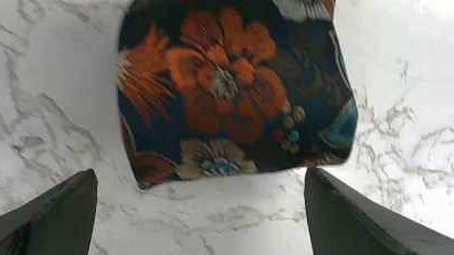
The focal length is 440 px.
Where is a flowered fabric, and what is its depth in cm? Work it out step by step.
Location: (235, 87)
Edges: (122, 24), (331, 22)
Span in pixels = √((331 - 122)² + (24 - 22)²) = 209 px
True span ≈ 5.8 cm
Distance = focal length · true span / span in pixels = 440 · 5.8 / 209 = 12.2 cm
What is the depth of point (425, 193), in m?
0.186
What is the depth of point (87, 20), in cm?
15.7
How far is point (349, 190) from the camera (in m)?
0.119
